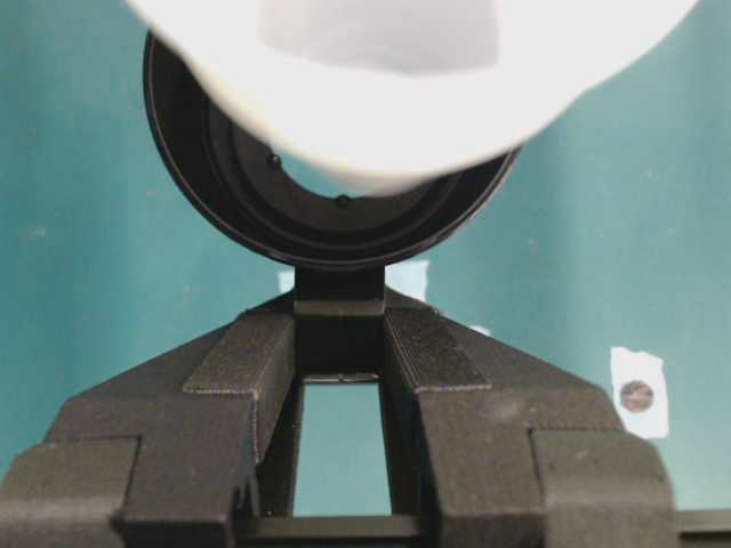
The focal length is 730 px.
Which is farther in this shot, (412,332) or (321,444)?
(321,444)

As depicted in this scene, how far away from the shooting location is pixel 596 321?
263mm

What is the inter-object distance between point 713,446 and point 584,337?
0.198ft

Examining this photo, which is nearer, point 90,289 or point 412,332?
point 412,332

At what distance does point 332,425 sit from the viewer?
269 mm

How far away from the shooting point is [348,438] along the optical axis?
26.9 centimetres

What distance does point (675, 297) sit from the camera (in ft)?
0.85

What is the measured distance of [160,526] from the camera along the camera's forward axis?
0.236 feet

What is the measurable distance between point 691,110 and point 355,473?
0.18m

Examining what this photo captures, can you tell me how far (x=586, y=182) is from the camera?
26.0 centimetres

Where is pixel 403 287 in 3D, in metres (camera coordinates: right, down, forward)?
(0.019, 0.007, 0.266)

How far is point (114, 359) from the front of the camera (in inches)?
10.98

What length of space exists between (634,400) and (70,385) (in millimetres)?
212

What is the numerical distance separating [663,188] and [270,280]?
0.14 meters

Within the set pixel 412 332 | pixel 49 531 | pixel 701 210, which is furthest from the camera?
pixel 701 210

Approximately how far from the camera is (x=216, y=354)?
10.8 cm

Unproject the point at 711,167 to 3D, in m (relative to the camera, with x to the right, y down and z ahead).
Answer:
(0.127, -0.036, 0.256)

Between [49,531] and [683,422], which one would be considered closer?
[49,531]

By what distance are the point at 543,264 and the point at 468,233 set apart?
0.03m

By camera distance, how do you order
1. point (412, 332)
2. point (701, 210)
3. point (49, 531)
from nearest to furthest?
point (49, 531)
point (412, 332)
point (701, 210)

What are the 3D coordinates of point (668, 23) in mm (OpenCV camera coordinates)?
(110, -86, 252)

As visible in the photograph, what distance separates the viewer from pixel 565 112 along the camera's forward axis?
26.0 centimetres

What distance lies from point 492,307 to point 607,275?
0.04 m
